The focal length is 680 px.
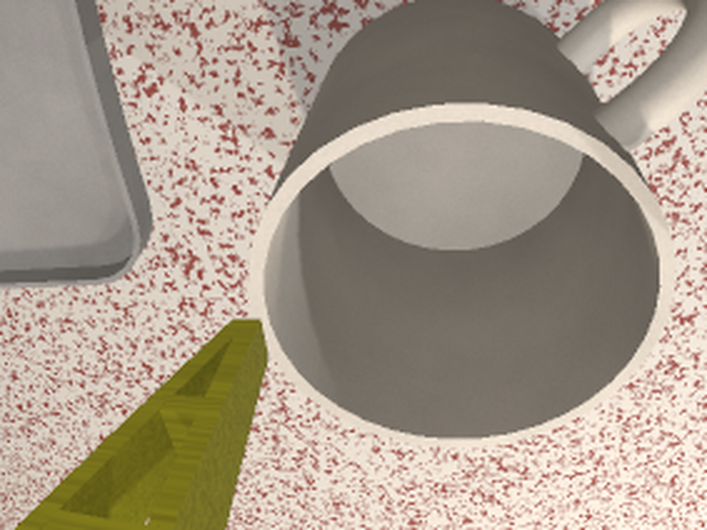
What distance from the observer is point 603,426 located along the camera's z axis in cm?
24.8

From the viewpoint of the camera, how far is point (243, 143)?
19.5 centimetres

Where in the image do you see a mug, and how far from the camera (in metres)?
(480, 221), 0.196 metres

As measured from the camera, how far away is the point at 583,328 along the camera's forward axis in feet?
0.485

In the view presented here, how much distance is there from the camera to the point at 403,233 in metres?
0.202

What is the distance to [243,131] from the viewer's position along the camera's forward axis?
7.57 inches

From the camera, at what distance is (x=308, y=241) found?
0.530ft
